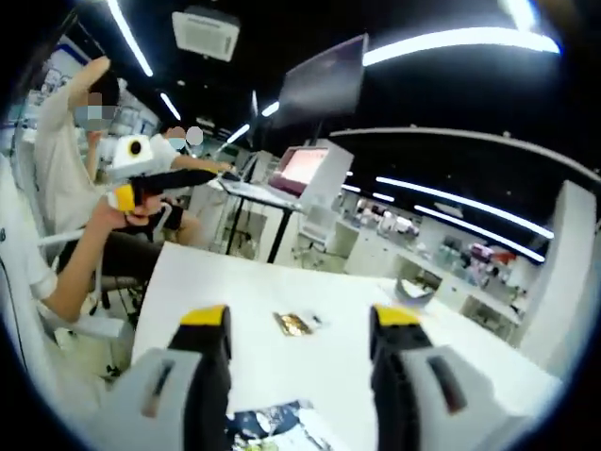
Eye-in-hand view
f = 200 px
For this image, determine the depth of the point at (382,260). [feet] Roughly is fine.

9 feet

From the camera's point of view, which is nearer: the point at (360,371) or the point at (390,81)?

the point at (360,371)

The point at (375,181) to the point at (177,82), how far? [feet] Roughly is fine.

19 feet

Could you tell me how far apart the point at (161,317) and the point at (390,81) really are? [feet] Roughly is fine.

10 feet

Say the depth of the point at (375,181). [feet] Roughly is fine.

16 feet

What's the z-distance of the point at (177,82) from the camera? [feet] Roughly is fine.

11 feet

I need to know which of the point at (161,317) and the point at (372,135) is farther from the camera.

the point at (372,135)

